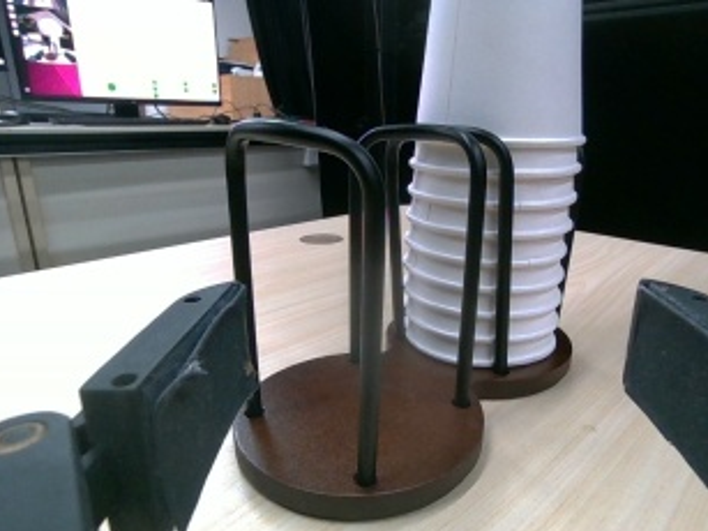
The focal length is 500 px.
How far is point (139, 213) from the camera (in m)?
1.46
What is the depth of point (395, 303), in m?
0.28
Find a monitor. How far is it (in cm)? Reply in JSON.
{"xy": [123, 51], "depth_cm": 126.2}
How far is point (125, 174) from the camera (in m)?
1.40
